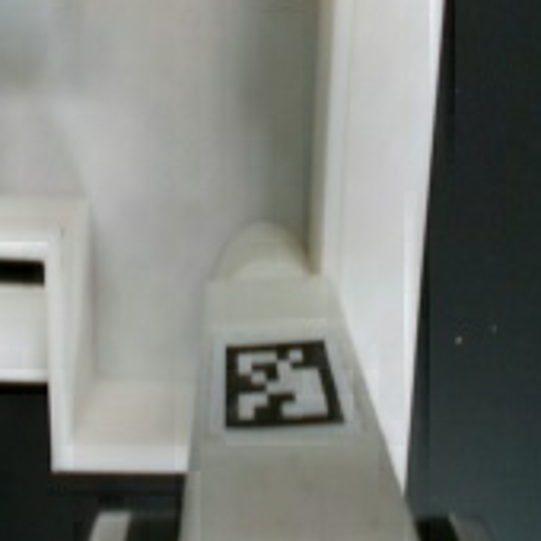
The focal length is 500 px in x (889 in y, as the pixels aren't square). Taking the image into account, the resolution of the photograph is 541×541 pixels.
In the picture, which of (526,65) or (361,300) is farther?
(526,65)

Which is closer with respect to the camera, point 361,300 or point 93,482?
point 361,300

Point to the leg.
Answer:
(284,415)

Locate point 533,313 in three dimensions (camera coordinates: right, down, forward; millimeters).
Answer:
(81, 8, 158)

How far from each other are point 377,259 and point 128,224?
7.1cm

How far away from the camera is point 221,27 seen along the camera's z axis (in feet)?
0.45

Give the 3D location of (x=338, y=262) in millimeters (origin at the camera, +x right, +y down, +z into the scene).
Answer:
(17, -1, 123)

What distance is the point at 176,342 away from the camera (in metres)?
0.15

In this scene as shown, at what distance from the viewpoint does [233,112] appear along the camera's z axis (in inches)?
5.58

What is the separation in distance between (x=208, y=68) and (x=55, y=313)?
0.05m

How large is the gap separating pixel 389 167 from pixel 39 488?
0.395 feet

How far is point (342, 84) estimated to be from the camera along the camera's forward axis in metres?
0.12

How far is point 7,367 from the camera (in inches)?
5.19

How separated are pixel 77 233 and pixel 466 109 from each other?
11.1cm

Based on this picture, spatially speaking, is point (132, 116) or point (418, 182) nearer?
point (418, 182)

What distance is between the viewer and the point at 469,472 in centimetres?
16.5

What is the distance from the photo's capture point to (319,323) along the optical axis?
9.6 cm

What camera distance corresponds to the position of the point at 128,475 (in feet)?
0.52
